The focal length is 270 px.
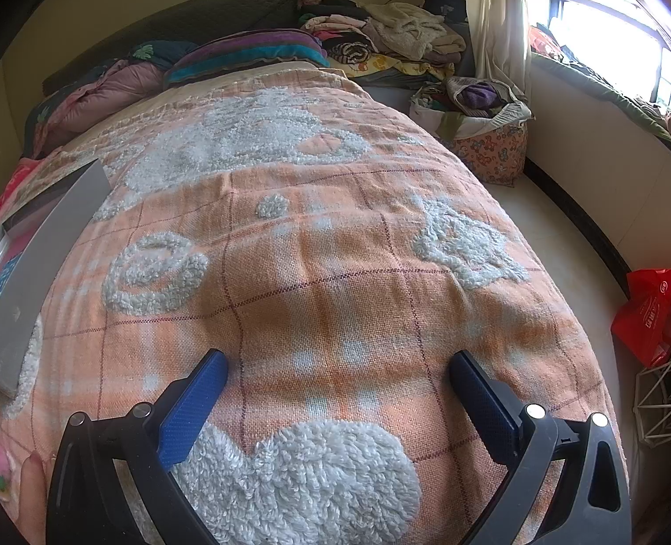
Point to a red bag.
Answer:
(649,316)

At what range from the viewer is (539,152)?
973 millimetres

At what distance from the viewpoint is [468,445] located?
0.07 meters

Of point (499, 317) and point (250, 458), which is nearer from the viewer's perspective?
point (250, 458)

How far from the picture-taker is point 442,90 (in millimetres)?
979

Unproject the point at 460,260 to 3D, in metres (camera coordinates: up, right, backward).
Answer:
(0.006, 0.054, -0.108)

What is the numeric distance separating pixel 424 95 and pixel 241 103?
1.06 metres

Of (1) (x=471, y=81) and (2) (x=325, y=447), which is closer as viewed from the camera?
(2) (x=325, y=447)

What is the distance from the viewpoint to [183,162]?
201 millimetres

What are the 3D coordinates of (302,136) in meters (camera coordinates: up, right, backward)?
(0.114, -0.028, -0.206)

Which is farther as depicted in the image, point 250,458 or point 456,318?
point 456,318

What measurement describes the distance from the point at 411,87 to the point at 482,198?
4.575 ft

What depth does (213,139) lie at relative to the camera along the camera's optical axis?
0.23 meters

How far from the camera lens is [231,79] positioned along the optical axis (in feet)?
1.91

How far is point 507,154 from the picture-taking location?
0.92 metres

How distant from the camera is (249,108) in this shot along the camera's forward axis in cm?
30.5

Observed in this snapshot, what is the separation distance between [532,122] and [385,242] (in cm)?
147.7

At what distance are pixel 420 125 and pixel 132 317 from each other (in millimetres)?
1253
